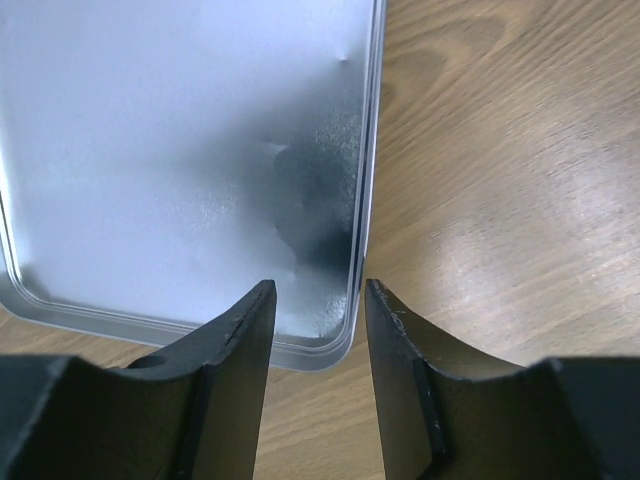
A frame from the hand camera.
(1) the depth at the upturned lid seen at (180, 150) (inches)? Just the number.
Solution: 6.5
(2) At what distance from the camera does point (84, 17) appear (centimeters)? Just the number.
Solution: 15.8
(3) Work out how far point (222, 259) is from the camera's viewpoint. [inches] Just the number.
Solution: 6.9
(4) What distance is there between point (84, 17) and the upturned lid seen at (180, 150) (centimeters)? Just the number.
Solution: 6.5
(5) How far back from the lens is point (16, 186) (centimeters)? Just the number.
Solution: 18.8
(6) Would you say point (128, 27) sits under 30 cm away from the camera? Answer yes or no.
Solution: Yes
